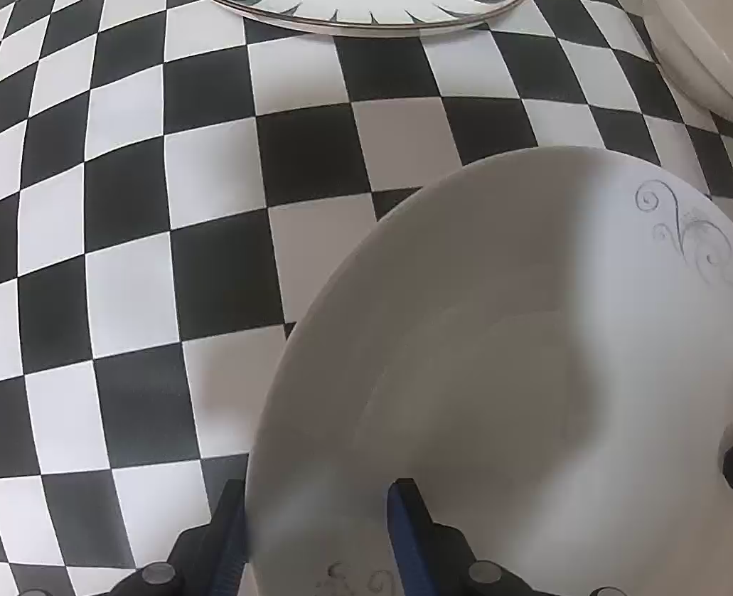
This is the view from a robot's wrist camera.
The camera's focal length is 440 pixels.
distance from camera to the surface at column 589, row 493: 14.3 centimeters
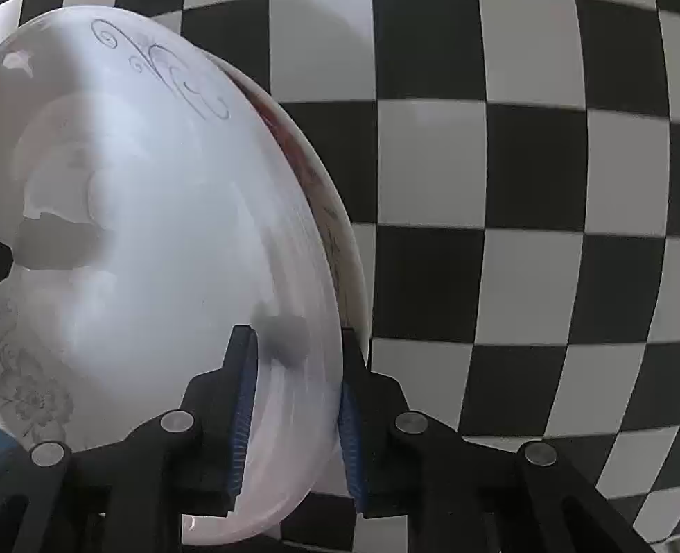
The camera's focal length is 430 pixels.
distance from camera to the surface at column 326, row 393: 10.3 centimeters
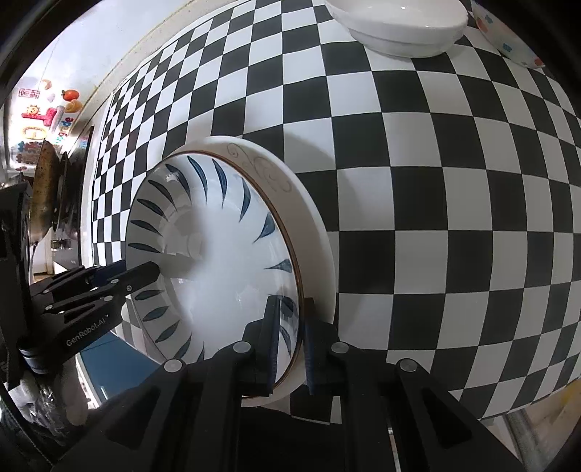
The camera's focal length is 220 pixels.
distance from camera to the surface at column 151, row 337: 16.9 centimeters
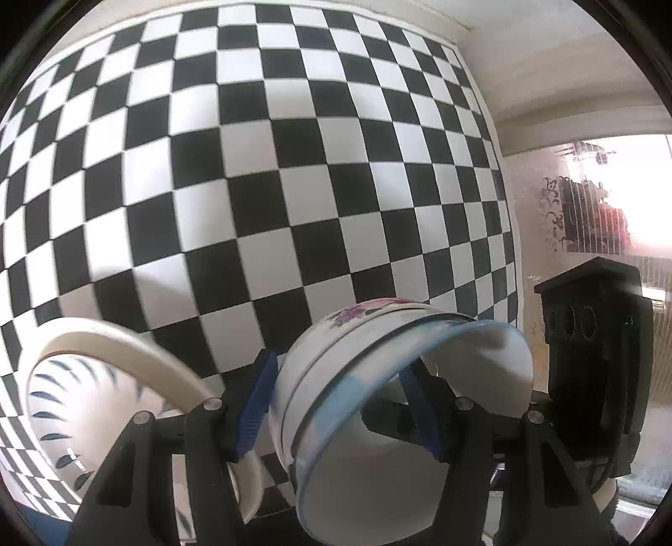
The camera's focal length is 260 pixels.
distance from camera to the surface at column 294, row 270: 16.7 centimeters
